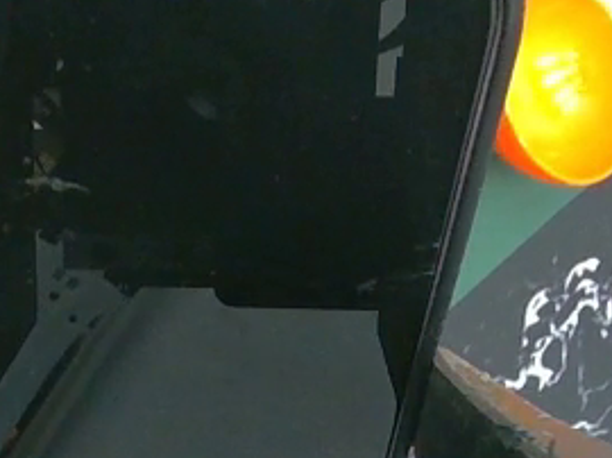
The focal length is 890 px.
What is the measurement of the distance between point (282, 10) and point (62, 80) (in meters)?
0.03

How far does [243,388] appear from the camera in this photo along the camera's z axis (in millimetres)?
137

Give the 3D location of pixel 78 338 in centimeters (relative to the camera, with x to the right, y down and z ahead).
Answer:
(-3.4, 1.6, 12.9)

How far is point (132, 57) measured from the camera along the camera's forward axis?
0.11 metres

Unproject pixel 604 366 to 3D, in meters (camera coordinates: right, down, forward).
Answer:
(0.188, 0.088, 0.589)

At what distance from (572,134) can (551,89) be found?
0.093 ft

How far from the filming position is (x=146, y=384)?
5.31 inches

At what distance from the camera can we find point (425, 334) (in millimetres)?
134

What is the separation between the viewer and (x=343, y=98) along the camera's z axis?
0.11m

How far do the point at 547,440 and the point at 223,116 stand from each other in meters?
0.05

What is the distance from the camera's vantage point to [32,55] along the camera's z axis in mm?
106

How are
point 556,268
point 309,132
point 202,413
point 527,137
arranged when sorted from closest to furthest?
point 309,132, point 202,413, point 527,137, point 556,268

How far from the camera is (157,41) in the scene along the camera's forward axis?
107mm

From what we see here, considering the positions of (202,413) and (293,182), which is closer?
(293,182)

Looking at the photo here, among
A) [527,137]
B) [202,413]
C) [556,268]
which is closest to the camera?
[202,413]

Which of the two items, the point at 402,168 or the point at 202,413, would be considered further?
the point at 202,413

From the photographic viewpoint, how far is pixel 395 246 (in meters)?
0.12

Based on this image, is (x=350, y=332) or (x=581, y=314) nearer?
(x=350, y=332)

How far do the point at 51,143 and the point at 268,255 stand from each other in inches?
1.32

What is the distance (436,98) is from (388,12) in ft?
0.04

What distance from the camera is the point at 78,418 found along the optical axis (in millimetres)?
137

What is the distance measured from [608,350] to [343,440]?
48.7 cm

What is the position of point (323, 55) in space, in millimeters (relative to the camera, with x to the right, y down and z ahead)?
(2, -21, 110)
